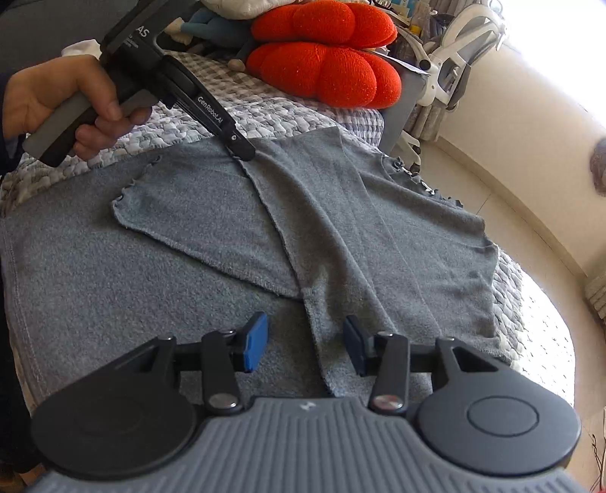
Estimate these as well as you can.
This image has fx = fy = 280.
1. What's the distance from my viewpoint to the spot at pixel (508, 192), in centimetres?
About 164 centimetres
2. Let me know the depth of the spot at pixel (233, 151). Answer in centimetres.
About 25 centimetres
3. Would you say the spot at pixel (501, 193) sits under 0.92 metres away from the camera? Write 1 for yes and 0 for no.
0
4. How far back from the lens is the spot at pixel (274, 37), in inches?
About 19 inches
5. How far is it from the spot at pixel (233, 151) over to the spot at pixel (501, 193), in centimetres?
About 211 centimetres
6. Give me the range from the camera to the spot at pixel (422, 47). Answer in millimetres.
About 920 millimetres
